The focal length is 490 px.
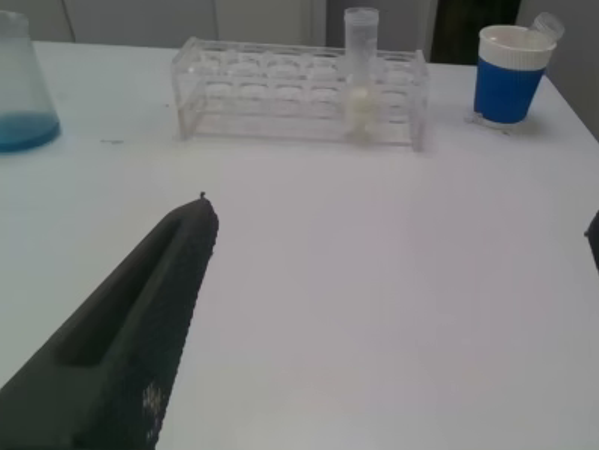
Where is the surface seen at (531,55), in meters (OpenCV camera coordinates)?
(0.229, -0.168, 0.462)

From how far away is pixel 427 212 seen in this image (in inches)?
15.86

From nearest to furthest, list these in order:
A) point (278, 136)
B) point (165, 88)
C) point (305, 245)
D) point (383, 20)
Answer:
1. point (305, 245)
2. point (278, 136)
3. point (165, 88)
4. point (383, 20)

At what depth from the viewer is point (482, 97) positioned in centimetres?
51.3

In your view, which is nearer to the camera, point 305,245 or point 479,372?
point 479,372

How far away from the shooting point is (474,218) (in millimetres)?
394

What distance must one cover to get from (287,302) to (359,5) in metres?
1.140

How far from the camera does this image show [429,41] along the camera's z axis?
47.33 inches

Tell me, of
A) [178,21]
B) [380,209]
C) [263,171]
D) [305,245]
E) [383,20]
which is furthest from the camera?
[178,21]

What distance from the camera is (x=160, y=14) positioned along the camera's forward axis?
139.6 cm

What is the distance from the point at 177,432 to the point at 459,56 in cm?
251.1

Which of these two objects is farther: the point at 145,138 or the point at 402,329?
the point at 145,138

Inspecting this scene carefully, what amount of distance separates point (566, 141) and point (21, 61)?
1.717 feet

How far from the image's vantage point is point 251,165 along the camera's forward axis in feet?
1.516

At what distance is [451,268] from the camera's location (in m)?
0.350

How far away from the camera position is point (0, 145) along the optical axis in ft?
1.572

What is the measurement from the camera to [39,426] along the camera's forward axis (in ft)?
0.224

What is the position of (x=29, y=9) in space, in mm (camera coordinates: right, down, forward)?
(-703, -565, 1400)

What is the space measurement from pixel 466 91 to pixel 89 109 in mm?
433

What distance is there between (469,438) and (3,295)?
305 millimetres

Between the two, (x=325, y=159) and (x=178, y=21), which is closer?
(x=325, y=159)

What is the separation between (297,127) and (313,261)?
0.191 m

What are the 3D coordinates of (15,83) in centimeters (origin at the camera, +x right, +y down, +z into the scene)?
(-24.0, -12.0, 45.4)
